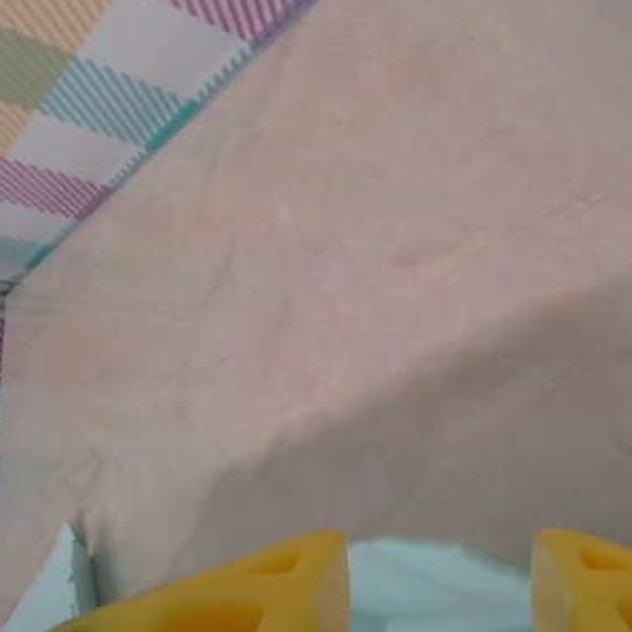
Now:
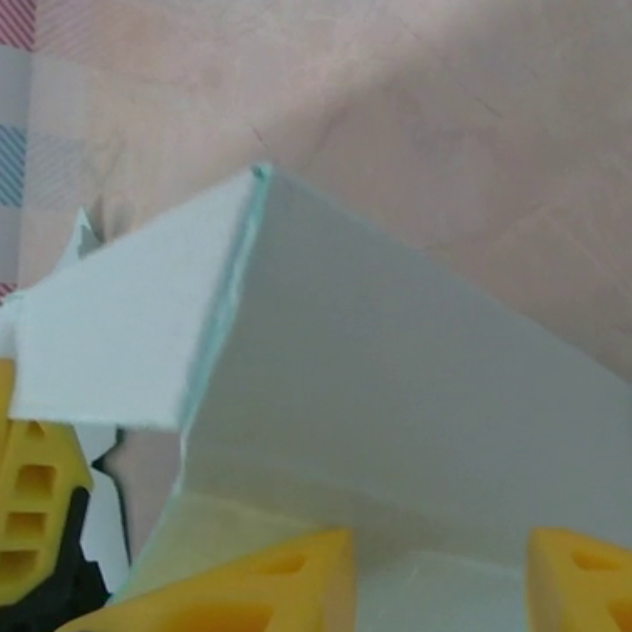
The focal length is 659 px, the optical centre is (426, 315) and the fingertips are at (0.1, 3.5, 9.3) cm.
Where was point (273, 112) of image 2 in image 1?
[234, 440]
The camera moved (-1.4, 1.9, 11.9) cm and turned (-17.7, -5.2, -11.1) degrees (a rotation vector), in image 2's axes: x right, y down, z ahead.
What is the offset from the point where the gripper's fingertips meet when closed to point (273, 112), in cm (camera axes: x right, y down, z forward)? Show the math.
Same point in image 1: (234, 440)
Lens distortion: small
Corrected for the turn = (234, 440) rotated by (17.7, 5.2, 11.1) degrees = (298, 202)
Parallax in y = 202 − 112 = 90 px
Pixels from centre = 202 − 315 = -113 px
Depth = (focal length × move down − pixels from centre × move ahead) / parallax = (659 × 1.9 − (-113) × 11.9) / 90 = (1252.1 − (-1344.7)) / 90 = 2596.8 / 90 = 28.9 cm
Right of the camera = (x − centre x) × depth / focal length = (273 − 426) × 28.9 / 659 = -6.7 cm
Down from the camera = (y − centre y) × depth / focal length = (112 − 315) × 28.9 / 659 = -8.9 cm
Offset = (right, down, depth) − fingertips = (-6.7, -8.9, 28.9) − (0.1, 3.5, 9.3) = (-6.8, -12.4, 19.6) cm
Between the fingers? no
